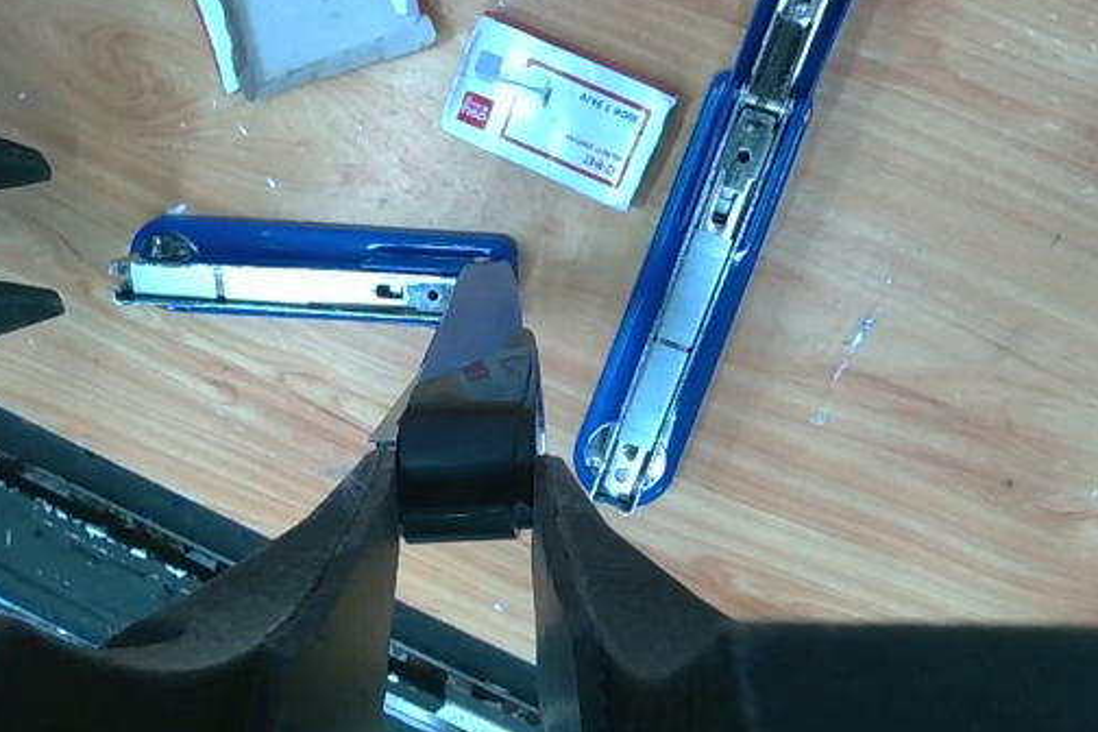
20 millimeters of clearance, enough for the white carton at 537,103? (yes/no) No
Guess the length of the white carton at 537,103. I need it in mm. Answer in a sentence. The real-world length of the white carton at 537,103 comes to approximately 66 millimeters.
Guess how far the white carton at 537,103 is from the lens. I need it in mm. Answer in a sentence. The distance from the camera to the white carton at 537,103 is 269 millimeters.
